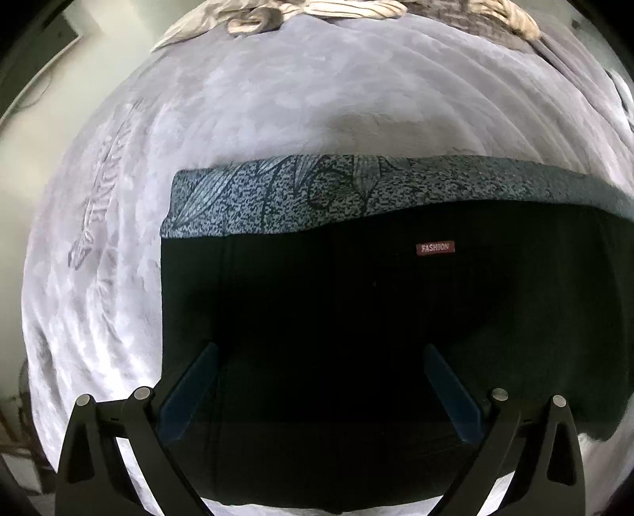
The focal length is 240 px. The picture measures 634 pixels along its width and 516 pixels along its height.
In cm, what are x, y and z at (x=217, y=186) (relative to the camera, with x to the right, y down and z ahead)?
(-5.8, -4.9, 12.8)

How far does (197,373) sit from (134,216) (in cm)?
14.6

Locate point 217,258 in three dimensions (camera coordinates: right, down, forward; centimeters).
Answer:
(-5.2, -0.6, 12.1)

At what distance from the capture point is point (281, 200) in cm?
12.1

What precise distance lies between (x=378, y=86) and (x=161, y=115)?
230 millimetres

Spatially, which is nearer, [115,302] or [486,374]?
[486,374]

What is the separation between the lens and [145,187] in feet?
0.53

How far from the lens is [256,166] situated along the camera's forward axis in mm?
127

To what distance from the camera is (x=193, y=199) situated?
13.0 cm

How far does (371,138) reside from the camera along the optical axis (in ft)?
0.46

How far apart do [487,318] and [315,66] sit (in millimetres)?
250

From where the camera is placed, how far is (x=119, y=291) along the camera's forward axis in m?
0.14

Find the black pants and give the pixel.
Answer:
[357,326]

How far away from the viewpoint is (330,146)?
0.465 ft

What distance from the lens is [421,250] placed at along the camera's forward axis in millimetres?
107

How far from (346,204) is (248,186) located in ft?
0.18

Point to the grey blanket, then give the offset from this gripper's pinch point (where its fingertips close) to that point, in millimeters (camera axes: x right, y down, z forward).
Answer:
(246, 103), offset (-61, -179, 39)

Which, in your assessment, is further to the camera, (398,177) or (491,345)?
(398,177)

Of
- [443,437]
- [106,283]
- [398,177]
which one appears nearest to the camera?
[443,437]
